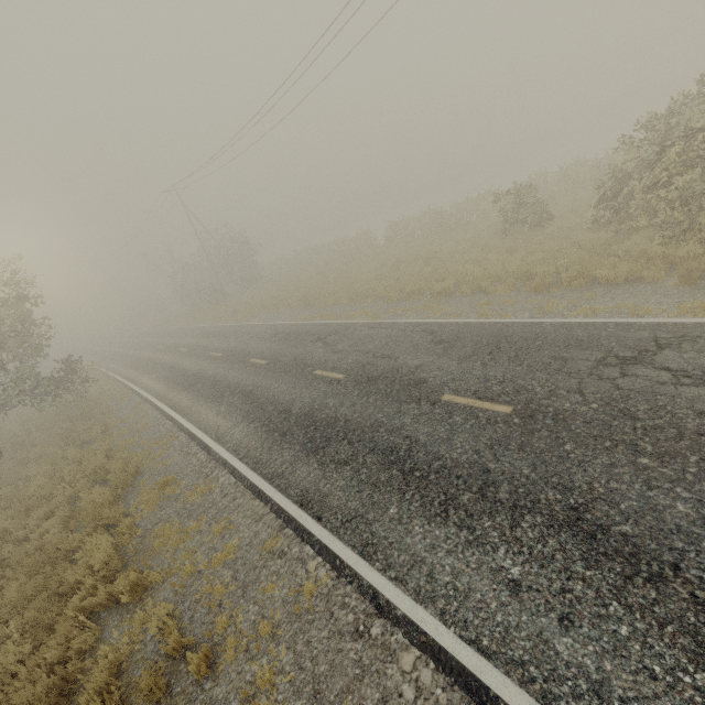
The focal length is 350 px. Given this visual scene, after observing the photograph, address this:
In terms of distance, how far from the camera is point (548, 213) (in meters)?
15.7

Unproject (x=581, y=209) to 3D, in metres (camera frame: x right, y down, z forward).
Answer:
(9.69, -6.05, 14.94)

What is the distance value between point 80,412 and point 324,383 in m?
16.2

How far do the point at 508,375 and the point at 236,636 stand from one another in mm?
6489

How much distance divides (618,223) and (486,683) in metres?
14.5

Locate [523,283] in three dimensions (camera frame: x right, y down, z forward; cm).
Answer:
(576, -232, 1186)

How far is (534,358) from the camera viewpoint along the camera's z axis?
24.7 ft

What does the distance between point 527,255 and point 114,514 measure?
15.6m

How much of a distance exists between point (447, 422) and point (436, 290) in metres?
8.04

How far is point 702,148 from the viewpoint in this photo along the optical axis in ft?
28.1

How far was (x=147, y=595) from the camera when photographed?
20.7 feet

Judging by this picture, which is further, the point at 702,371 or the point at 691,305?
the point at 691,305

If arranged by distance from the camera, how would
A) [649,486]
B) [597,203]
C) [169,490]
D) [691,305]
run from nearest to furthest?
[649,486] → [691,305] → [169,490] → [597,203]

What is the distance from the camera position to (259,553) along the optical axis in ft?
20.1

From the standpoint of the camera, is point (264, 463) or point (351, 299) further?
point (351, 299)

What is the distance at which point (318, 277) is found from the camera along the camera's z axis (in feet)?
91.0

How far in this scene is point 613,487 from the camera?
4.49 meters

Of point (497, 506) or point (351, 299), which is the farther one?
point (351, 299)

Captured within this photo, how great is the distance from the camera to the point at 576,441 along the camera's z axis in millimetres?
5289

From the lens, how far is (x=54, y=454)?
14.1m

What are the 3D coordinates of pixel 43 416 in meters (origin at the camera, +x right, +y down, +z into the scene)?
(-18.87, 3.94, 21.53)

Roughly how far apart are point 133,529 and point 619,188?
17539 mm

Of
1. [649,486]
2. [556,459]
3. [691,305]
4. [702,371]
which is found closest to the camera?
[649,486]
